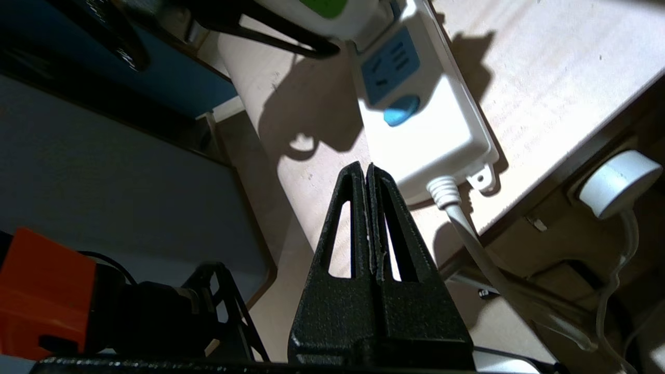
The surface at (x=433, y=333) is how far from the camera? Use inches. About 2.8 in
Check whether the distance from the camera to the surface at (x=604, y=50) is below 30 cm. Yes
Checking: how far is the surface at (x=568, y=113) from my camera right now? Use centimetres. About 12.2 cm
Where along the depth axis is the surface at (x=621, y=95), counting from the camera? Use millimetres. About 113 mm
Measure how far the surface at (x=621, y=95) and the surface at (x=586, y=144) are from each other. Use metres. About 0.018 m
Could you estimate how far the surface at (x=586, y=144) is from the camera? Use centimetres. About 12.0 cm
